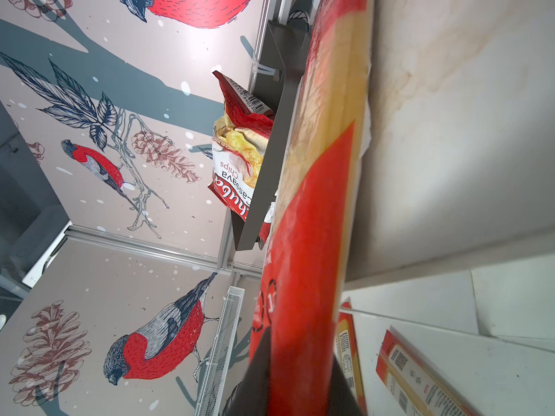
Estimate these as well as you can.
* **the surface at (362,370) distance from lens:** 0.58 meters.
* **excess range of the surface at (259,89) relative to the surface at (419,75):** 0.30 meters.
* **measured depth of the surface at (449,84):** 0.06 meters.
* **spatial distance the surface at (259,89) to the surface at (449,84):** 0.35 meters.
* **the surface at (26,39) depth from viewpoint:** 0.44 meters.
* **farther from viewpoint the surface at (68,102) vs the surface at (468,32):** The surface at (68,102).
